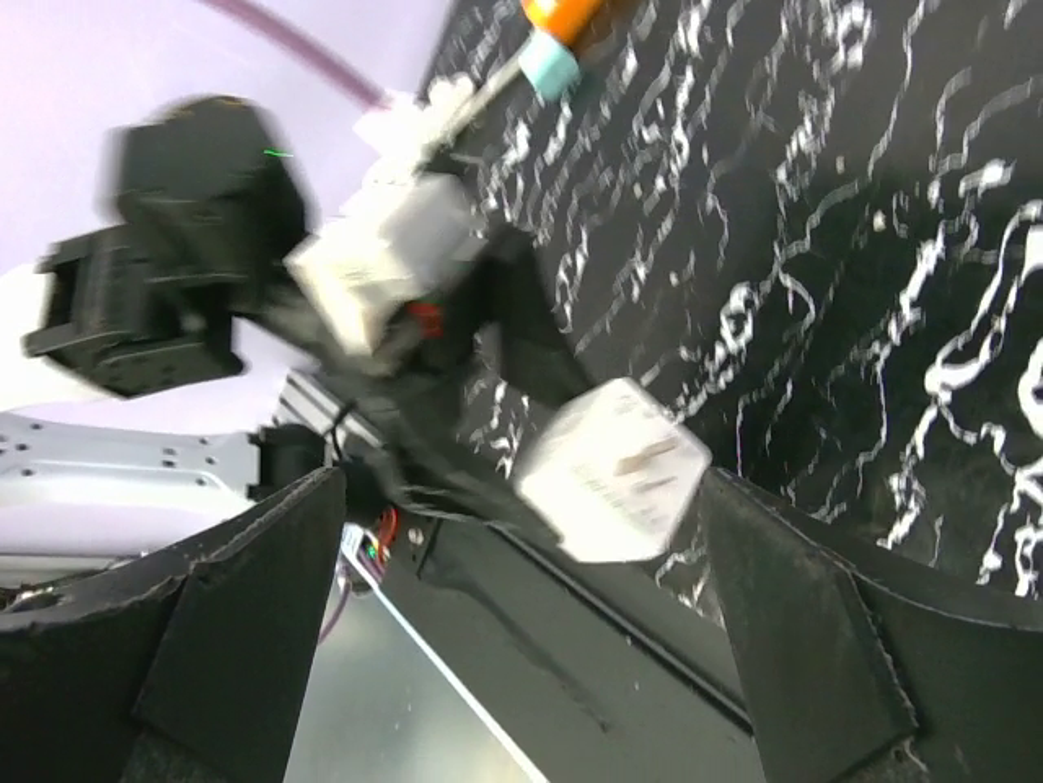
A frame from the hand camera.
1. Seen from the camera, which direction should I sweep my arm to get from the white plug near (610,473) over to the white cube socket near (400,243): left or right?
left
2. Would a robot be mistaken if it reported that the white plug appears right of the white cube socket in the camera image?
no
